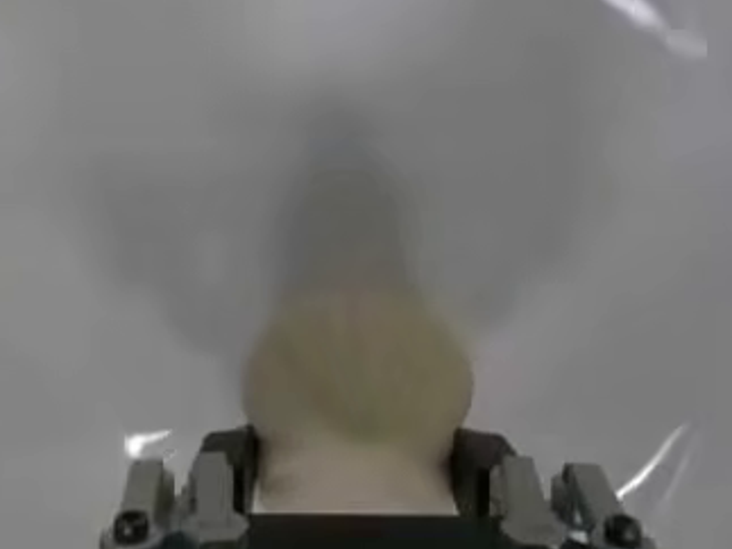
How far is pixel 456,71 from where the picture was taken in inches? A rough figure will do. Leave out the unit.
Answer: 11
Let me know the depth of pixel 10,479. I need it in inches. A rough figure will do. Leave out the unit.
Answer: 10
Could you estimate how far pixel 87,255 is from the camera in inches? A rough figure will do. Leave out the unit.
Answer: 10
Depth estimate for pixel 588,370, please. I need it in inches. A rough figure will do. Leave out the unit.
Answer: 11
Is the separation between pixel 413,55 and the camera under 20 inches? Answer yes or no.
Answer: yes
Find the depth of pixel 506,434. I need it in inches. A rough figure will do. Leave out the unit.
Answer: 11
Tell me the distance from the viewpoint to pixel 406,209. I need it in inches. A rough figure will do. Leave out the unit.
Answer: 11
